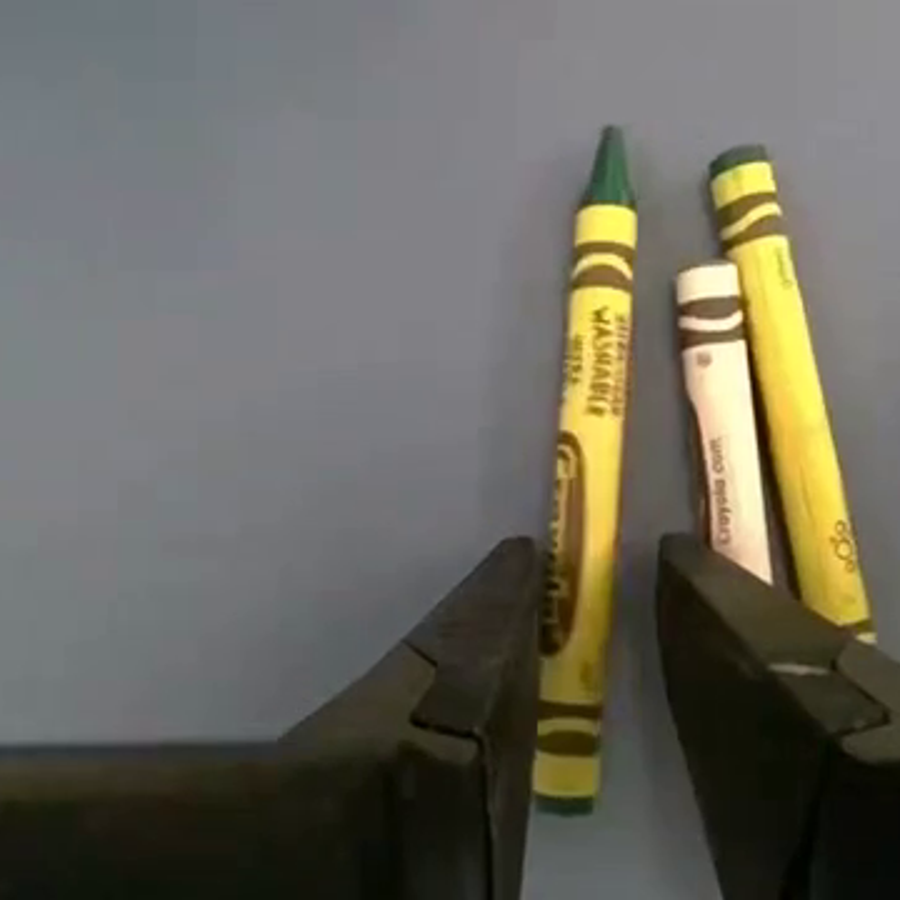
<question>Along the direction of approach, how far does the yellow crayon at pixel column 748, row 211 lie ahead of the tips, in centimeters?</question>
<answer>2.2cm</answer>
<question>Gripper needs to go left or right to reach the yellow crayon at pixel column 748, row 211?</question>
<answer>right</answer>
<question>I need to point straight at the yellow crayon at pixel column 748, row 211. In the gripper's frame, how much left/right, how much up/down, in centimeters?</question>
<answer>2.2cm to the right, 4.7cm up</answer>
